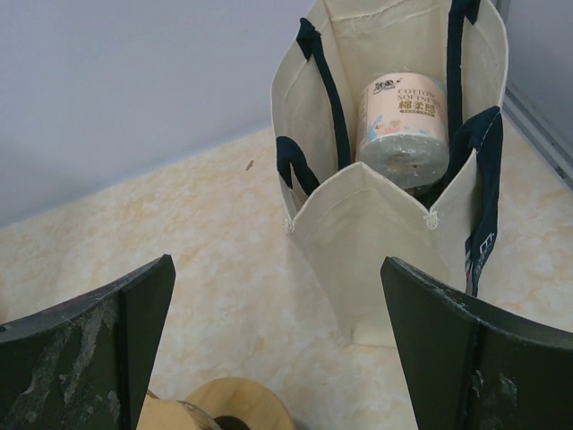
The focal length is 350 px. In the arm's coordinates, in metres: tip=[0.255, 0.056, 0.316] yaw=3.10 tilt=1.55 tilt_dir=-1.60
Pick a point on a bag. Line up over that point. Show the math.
Bag: at (351, 219)
Going straight down, the gripper lands at: (378, 403)
Offset right in the picture ~ 0.022 m, ignoring height (the point only appears left of the landing spot because of the viewpoint)
Offset up in the picture ~ 0.090 m
Picture right, in the arm's axes = (cos(yaw), sin(yaw)) = (cos(3.10), sin(3.10)) = (-0.999, 0.042)
Picture up, in the arm's axes = (-sin(yaw), cos(yaw)) = (-0.042, -0.999)
Move = offset right * picture right + offset up * picture up = 0.022 * (-0.999, 0.042) + 0.090 * (-0.042, -0.999) = (-0.026, -0.089) m
Target = tip + move = (0.255, 0.056) + (-0.026, -0.089) = (0.229, -0.033) m
Length of the move = sqrt((-0.026)**2 + (-0.089)**2) = 0.093 m
Lined up before the move (within 0.02 m)? 0.093 >= 0.02, so no
